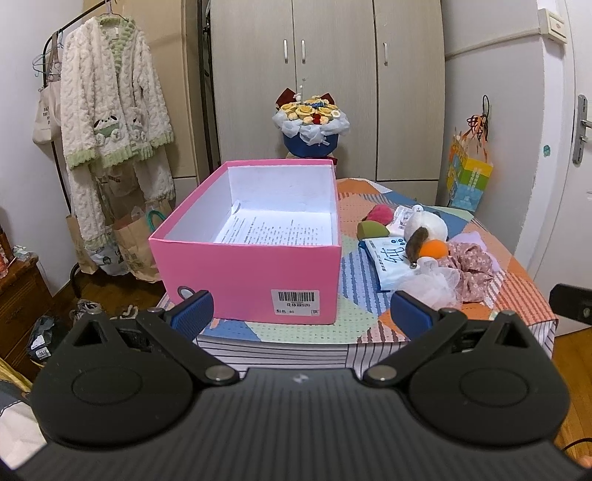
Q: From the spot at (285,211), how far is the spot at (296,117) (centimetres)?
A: 47.2 cm
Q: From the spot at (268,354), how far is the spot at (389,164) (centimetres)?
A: 111.1 cm
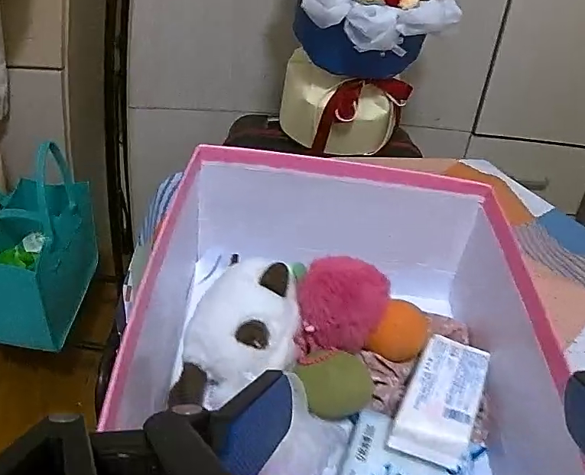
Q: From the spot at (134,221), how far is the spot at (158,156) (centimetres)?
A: 17.5 cm
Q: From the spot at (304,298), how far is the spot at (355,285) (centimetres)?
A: 3.0 cm
